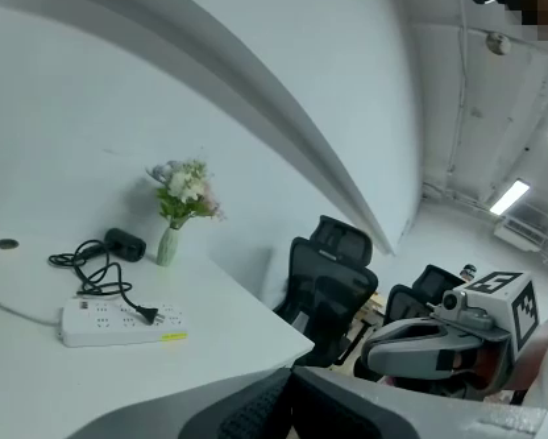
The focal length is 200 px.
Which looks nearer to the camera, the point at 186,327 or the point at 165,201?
the point at 186,327

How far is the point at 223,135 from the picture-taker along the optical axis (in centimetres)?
78.6

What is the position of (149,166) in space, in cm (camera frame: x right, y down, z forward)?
(-41.2, -18.8, 62.8)

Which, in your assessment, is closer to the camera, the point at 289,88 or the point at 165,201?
the point at 165,201

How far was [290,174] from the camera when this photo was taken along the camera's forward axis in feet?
3.675

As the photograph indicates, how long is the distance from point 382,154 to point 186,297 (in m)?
1.784

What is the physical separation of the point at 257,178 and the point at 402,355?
0.926 meters

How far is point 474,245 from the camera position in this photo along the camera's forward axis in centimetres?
302.7

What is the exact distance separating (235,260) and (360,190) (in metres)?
1.057

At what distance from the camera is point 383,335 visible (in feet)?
0.488

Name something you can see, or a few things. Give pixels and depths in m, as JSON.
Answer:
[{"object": "strip", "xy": [123, 319], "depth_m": 0.267}]

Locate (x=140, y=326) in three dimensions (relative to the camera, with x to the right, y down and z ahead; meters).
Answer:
(-0.231, 0.167, 0.272)

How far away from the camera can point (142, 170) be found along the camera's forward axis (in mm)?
615

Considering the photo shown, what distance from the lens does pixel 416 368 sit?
0.105 m

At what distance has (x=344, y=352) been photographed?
101.5 cm

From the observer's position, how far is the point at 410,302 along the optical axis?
2.626ft

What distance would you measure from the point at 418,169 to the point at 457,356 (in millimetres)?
3700

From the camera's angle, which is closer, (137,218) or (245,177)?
(137,218)
